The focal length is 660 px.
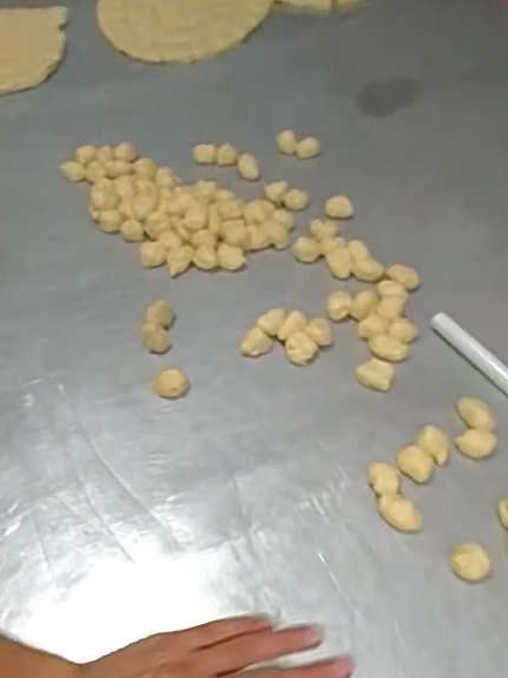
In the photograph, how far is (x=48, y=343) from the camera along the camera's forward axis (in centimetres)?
73.3

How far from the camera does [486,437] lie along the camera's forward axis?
0.620 meters

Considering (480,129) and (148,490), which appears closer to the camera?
(148,490)

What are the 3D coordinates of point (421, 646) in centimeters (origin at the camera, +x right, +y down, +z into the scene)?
(13.5, 24.7, 51.7)

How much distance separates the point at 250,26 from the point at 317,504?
931 millimetres

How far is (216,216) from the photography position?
0.820 metres

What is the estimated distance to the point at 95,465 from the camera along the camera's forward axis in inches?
24.59

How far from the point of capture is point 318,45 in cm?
114.5

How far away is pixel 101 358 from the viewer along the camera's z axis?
2.309 feet

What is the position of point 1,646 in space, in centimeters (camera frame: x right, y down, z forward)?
(-16.1, 19.6, 41.0)

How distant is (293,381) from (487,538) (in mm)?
239

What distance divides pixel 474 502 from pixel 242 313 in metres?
0.327

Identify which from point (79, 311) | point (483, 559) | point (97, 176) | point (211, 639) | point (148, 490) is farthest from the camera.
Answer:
point (97, 176)

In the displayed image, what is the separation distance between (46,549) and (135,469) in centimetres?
10.5

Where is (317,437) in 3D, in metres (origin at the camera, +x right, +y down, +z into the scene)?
(0.062, 0.097, 0.638)

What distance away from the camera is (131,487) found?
1.992 ft

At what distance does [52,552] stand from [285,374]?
28.8 centimetres

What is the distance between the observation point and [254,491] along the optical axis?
0.605 m

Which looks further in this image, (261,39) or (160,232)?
(261,39)

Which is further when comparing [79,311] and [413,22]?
[413,22]

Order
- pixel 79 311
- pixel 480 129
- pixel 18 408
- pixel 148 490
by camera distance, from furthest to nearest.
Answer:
pixel 480 129
pixel 79 311
pixel 18 408
pixel 148 490

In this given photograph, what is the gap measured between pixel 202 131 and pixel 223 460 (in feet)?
2.180

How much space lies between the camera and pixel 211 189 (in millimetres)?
851
